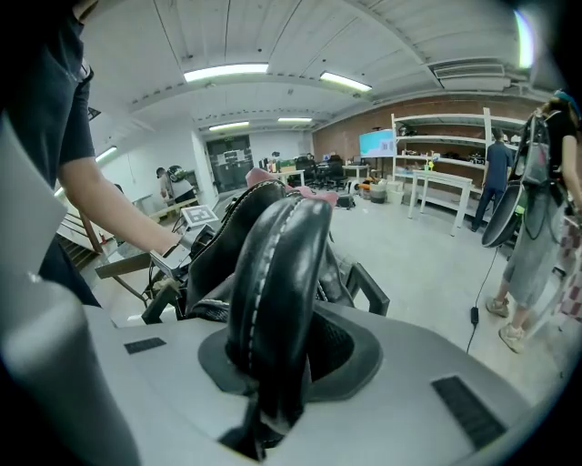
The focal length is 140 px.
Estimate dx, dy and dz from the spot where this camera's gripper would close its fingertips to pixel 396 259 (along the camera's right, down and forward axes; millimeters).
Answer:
(1046, 211, 1048)

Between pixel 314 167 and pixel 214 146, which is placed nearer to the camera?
pixel 314 167

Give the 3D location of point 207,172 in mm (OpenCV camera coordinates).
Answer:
(-2998, -2171, 4243)

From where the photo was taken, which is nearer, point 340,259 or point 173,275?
point 173,275

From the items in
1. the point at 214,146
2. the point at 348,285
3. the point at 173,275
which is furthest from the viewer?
the point at 214,146

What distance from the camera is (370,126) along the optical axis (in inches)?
125.71

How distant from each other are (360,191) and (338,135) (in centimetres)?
293.5

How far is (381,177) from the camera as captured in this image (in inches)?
131.52

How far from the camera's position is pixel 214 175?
17.404 ft

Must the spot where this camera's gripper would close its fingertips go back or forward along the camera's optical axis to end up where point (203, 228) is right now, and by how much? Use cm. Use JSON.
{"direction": "forward", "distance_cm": 13.3}

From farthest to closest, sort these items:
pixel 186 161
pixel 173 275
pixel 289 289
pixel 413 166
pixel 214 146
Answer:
pixel 214 146, pixel 186 161, pixel 413 166, pixel 173 275, pixel 289 289

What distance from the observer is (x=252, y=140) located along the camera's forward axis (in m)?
5.071

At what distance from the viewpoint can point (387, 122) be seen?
2669 mm

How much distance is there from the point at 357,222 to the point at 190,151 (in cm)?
422.5

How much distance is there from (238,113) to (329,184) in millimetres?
3803

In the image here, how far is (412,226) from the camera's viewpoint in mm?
1634

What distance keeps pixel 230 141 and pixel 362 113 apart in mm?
5148

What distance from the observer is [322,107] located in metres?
3.642

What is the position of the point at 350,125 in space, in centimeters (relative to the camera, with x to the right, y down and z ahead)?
(202.9, -372.8, 381.7)

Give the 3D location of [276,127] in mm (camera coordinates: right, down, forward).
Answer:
(-622, -4427, 4944)

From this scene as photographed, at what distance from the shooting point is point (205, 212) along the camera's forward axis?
0.275m

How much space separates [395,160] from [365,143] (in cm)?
117.7

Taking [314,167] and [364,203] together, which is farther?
[314,167]

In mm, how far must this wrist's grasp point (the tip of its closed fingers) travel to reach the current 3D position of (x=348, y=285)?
258

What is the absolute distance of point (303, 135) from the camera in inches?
215.23

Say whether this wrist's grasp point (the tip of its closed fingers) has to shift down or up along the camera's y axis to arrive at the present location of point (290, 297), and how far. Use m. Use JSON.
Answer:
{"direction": "up", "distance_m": 0.021}

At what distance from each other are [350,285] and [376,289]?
94 millimetres
